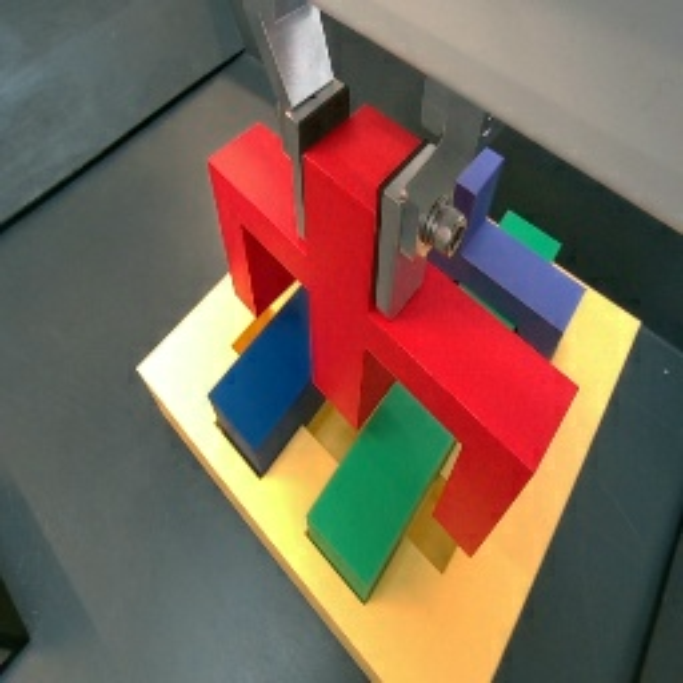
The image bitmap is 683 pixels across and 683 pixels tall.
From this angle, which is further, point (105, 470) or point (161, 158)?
point (161, 158)

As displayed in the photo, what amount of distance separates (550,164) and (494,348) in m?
0.245

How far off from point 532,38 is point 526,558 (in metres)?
0.197

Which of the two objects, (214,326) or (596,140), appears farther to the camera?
(214,326)

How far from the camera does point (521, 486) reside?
0.124 m

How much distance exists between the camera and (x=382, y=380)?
7.45 inches

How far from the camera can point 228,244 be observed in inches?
8.13

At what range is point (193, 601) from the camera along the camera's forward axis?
251 millimetres

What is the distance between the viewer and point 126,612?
24.9cm

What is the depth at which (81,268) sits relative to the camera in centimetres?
36.4

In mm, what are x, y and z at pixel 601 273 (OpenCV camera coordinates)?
(218, -41, 336)

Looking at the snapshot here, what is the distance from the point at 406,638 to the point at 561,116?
184 millimetres

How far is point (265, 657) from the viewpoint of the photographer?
9.39 inches

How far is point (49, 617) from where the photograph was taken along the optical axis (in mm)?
249

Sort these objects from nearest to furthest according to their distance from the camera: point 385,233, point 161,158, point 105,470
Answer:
point 385,233 → point 105,470 → point 161,158

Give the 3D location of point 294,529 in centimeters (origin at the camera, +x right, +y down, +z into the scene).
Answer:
(-2.0, 7.4, 21.6)

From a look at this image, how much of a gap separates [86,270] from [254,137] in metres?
0.255

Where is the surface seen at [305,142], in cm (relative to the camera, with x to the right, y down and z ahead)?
(-0.9, -4.6, 12.8)

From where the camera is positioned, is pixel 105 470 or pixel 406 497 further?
pixel 105 470

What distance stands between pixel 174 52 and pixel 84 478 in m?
0.357

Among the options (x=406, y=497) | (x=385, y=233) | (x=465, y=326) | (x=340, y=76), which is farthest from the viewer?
(x=340, y=76)

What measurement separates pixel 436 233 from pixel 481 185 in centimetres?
12.1

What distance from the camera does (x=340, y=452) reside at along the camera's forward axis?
0.844 feet
